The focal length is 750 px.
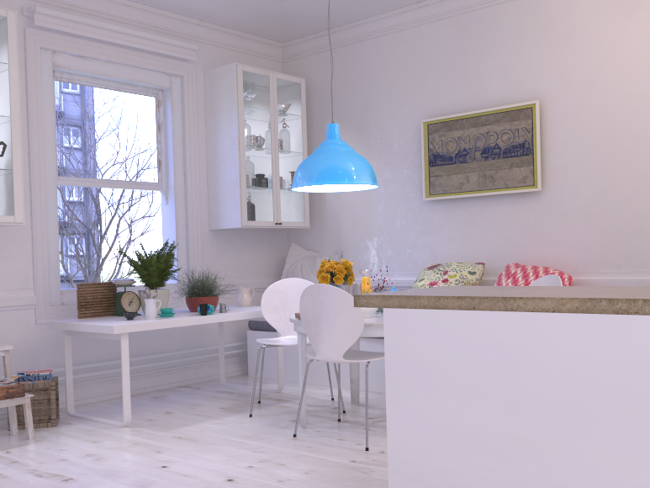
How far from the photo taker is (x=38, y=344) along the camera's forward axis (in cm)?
503

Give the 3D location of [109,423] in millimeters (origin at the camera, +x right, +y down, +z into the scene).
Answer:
(-1310, 1093, 4492)

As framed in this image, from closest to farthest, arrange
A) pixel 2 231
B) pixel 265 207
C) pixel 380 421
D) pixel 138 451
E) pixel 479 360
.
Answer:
pixel 479 360
pixel 138 451
pixel 380 421
pixel 2 231
pixel 265 207

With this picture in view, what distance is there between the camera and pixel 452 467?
242 centimetres

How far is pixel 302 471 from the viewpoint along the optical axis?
11.1ft

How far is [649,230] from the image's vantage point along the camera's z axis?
4809mm

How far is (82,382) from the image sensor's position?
5267 mm

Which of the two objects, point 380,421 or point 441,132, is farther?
point 441,132

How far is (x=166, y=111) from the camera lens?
6049 mm

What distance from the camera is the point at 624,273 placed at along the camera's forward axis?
4906 millimetres

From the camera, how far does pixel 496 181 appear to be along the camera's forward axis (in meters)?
5.45

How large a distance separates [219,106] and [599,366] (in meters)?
4.56

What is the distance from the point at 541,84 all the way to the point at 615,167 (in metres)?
0.81

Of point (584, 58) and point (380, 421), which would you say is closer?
point (380, 421)

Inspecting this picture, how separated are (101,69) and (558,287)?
401 centimetres

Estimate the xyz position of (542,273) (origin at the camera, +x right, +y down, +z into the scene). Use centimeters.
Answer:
(146, 20, 501)

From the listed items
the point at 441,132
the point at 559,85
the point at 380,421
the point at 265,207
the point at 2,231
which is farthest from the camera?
the point at 265,207

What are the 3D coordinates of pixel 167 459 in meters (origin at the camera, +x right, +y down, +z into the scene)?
(-0.78, 1.07, 3.66)

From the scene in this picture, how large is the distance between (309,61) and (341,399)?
3.33 meters

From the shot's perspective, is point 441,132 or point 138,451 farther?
point 441,132

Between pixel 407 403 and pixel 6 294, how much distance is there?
11.0 ft

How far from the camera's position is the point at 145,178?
19.4ft

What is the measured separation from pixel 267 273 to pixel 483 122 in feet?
7.72
